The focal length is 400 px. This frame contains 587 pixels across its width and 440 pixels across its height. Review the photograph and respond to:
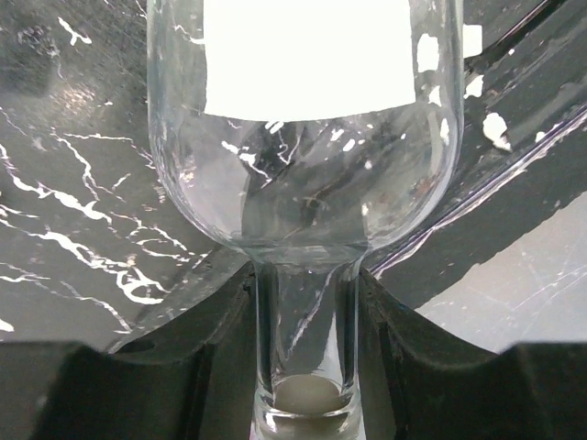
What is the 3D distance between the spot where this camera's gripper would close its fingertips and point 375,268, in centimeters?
15.1

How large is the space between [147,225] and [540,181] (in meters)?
0.261

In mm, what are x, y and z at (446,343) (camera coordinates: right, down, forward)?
(29, 24, 74)

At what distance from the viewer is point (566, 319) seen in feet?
1.071

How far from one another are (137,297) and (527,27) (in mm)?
307

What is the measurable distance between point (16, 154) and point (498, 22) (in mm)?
280

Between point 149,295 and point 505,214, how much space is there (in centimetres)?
26.4

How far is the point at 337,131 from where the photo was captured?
118 millimetres

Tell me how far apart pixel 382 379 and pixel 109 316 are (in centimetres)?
28.8

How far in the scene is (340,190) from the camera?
117 mm

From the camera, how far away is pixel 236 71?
117 mm

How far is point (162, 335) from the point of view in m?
0.081

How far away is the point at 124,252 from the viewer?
279 mm

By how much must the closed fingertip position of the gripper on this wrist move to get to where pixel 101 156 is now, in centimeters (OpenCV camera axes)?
(-11.8, -5.7, 9.0)

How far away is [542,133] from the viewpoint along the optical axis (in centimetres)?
23.6

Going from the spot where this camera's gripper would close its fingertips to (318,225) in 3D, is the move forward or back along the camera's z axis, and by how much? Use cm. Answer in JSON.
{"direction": "back", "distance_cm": 3.3}

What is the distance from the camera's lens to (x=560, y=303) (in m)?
0.316

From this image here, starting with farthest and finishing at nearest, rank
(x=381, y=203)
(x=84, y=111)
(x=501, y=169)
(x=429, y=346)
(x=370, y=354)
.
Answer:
(x=501, y=169) → (x=84, y=111) → (x=381, y=203) → (x=370, y=354) → (x=429, y=346)

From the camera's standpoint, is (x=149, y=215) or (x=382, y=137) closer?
(x=382, y=137)

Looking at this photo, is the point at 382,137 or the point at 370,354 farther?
the point at 382,137

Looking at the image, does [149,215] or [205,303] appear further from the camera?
[149,215]

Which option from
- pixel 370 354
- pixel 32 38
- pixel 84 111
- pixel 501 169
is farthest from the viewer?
pixel 501 169

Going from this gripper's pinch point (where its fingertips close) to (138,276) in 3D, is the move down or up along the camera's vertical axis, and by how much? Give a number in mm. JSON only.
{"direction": "down", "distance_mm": 22}

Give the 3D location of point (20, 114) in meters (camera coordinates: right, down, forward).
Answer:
(-0.150, -0.058, 0.225)

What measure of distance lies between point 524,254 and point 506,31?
0.160 meters

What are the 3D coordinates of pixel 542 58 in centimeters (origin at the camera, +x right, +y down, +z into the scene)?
(13.9, -9.1, 21.3)

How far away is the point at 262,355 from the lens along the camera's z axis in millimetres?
120
